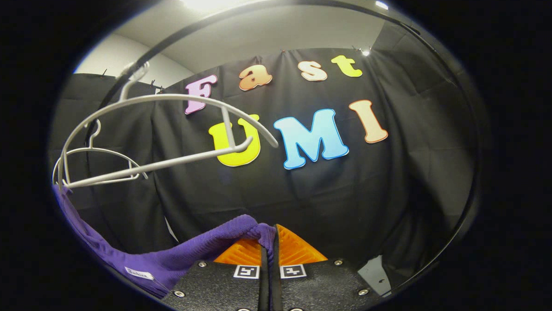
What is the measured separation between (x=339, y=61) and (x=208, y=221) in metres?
1.517

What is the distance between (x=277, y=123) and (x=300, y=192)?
440 millimetres

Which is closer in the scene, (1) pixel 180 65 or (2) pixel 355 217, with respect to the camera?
(2) pixel 355 217

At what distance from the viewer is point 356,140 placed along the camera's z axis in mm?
747

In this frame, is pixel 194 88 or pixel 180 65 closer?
pixel 194 88

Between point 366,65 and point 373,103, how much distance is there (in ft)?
1.399

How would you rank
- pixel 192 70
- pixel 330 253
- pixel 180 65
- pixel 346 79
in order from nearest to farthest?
pixel 330 253, pixel 346 79, pixel 180 65, pixel 192 70

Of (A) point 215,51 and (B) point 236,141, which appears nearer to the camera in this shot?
(B) point 236,141

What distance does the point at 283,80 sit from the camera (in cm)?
84.5

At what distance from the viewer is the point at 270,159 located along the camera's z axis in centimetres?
77.3

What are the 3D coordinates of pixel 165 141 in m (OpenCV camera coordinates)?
(-0.751, -0.108, 0.804)

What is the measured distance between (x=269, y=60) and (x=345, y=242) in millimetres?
1481

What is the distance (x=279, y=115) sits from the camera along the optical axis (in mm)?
815

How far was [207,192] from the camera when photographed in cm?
75.7

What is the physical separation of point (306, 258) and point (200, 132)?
96.2cm

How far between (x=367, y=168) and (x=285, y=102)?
0.643 m

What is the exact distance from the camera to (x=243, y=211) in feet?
2.385

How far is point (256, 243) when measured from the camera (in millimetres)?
98

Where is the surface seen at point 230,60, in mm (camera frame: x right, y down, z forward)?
(-795, -1955, 2072)

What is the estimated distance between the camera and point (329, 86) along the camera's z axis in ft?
2.654

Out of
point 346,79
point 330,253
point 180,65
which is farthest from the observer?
point 180,65

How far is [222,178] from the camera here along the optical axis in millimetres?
773

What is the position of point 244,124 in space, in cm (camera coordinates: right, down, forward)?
(-18.2, -20.4, 83.3)
